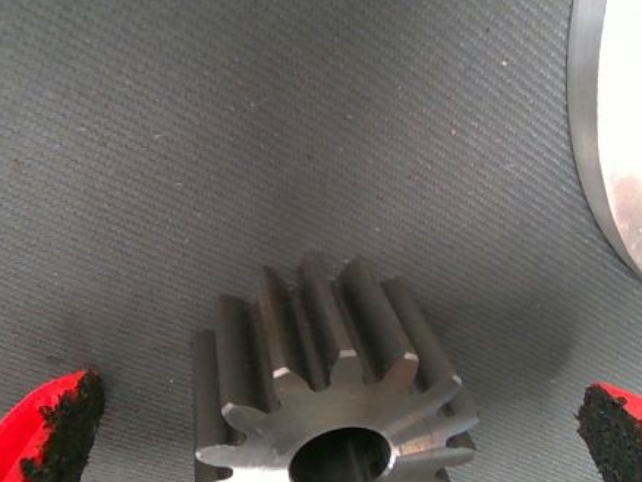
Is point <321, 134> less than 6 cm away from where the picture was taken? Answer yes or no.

no

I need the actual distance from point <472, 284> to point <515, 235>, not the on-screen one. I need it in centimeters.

1.1

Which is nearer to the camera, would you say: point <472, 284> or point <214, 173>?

point <214, 173>

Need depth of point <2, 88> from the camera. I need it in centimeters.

7.0

